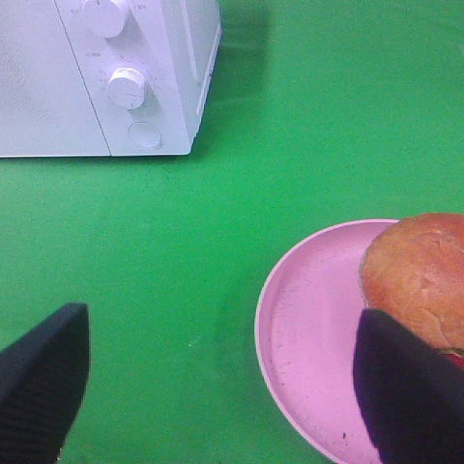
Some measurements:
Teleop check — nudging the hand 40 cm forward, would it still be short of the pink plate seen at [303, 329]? No
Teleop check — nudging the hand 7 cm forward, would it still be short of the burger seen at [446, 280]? Yes
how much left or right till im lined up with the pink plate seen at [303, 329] 66 mm right
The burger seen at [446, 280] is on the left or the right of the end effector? Right
